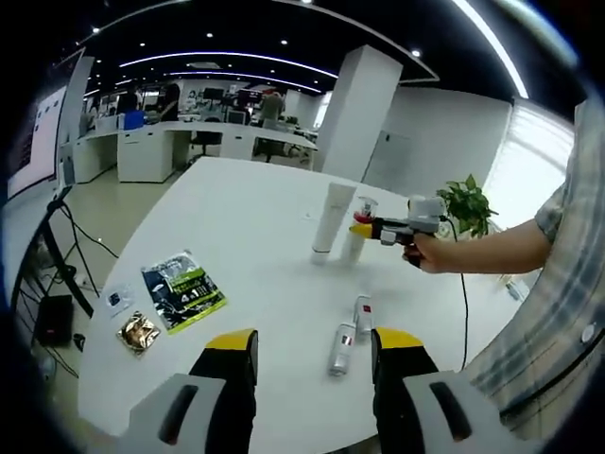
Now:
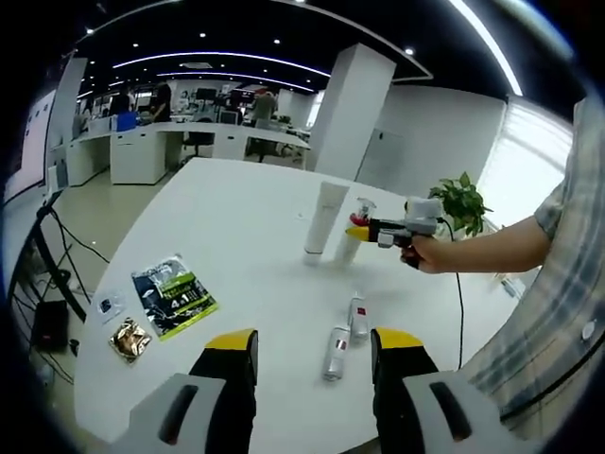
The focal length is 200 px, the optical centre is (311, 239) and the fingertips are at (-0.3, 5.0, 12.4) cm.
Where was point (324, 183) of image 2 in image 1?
[332, 184]
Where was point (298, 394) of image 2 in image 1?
[303, 390]
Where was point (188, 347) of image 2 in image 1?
[196, 341]
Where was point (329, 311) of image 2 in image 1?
[334, 309]
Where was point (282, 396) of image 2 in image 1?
[284, 394]
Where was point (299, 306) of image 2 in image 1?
[305, 304]
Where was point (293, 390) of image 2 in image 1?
[298, 385]
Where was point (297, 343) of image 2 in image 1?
[303, 340]
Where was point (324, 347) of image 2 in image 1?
[329, 346]
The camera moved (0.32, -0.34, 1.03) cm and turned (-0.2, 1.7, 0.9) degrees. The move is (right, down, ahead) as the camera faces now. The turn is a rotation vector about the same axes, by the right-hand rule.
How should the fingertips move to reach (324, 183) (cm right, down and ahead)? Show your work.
Match in image 1: (332, 184)
Lens distortion: small
Without the rotation = (332, 184) rotated by (0.2, -1.7, -0.9) degrees = (325, 183)
Parallax in x = 325 - 324 = 1 px, too small to triangulate
Depth ≈ 34.6 cm
Right of the camera ≈ 2.3 cm
Down from the camera ≈ -9.9 cm
From the fingertips = (right, down, depth) - fingertips = (2.3, -9.9, 34.6) - (-0.3, 5.0, 12.4) = (2.6, -14.9, 22.2) cm
Would closing now pinch that exact spot? no
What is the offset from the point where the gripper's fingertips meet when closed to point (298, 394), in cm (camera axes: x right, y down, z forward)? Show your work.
Match in image 1: (303, 390)
Lens distortion: too large to triangulate
Depth ≈ 20.6 cm
Right of the camera ≈ -1.8 cm
Down from the camera ≈ 20.5 cm
From the fingertips = (right, down, depth) - fingertips = (-1.8, 20.5, 20.6) - (-0.3, 5.0, 12.4) = (-1.5, 15.5, 8.2) cm
Would closing now pinch that exact spot? no
